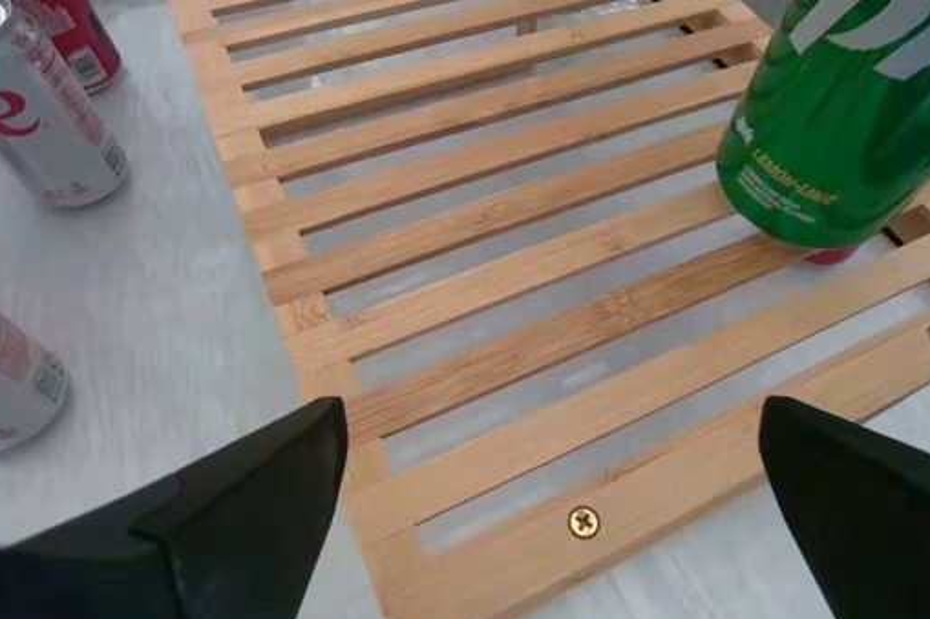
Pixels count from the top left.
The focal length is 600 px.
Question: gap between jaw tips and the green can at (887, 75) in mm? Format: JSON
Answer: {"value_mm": 129}

